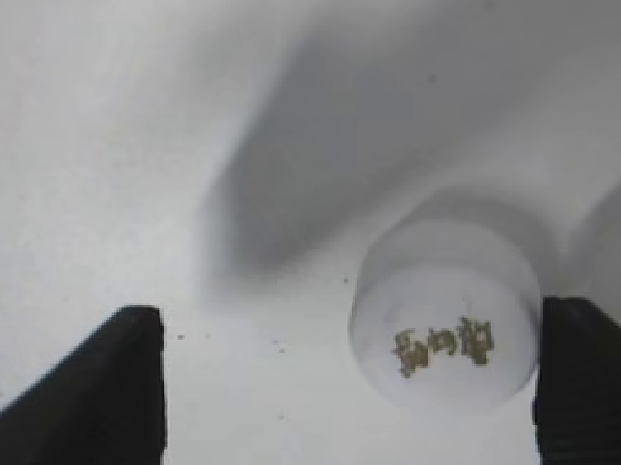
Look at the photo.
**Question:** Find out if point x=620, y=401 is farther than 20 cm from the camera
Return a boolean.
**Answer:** False

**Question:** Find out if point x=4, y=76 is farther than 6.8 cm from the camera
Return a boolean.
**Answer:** True

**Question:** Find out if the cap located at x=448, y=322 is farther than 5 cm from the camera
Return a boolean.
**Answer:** True

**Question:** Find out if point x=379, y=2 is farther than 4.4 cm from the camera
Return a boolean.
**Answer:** True

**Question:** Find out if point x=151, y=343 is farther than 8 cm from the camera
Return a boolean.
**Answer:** True

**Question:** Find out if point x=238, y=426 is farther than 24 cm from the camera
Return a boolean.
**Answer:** False

